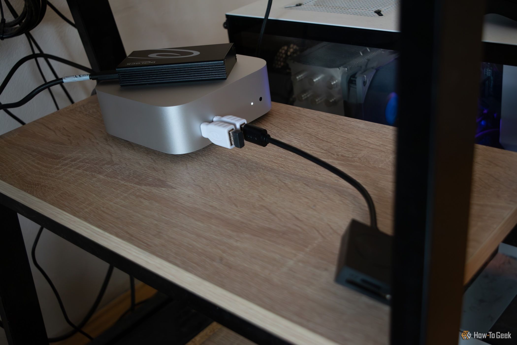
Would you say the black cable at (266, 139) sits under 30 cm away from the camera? no
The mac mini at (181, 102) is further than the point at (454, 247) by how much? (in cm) By about 19.2 cm.
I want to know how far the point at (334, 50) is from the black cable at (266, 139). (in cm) That's roughly 26.5 cm.
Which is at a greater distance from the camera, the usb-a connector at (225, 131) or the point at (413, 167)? The usb-a connector at (225, 131), it's more distant.
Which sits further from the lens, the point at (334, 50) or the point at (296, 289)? The point at (334, 50), it's more distant.
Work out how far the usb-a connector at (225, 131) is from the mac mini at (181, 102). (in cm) Straight line: 4.6 cm.
